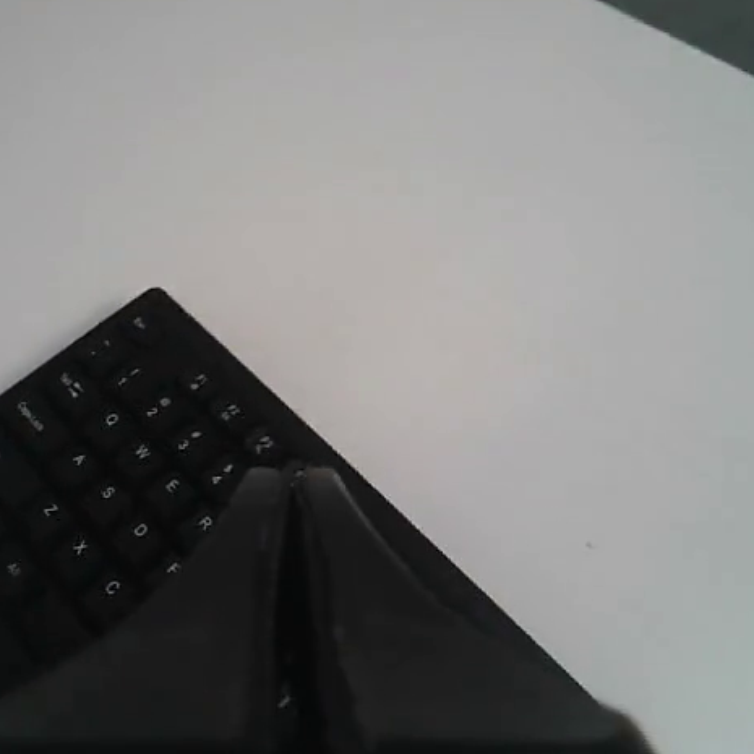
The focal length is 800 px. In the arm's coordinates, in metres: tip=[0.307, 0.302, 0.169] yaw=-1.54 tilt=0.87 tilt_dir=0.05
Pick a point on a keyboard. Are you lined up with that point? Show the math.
Keyboard: at (65, 500)
Spot straight below the gripper: (281, 701)
Offset right in the image ≈ -0.080 m
Offset up in the image ≈ 0.064 m
Image right, in the arm's axes = (cos(yaw), sin(yaw)) = (cos(-1.54), sin(-1.54)) = (0.031, -1.000)
Image up, in the arm's axes = (-sin(yaw), cos(yaw)) = (1.000, 0.031)
Move = offset right × image right + offset up × image up = -0.080 × (0.031, -1.000) + 0.064 × (1.000, 0.031) = (0.062, 0.082) m
Goal = tip + move = (0.307, 0.302) + (0.062, 0.082) = (0.369, 0.384) m
Length of the move = √(0.062² + 0.082²) = 0.103 m
Lined up (within 0.02 m)? 0.103 ≥ 0.02, so no
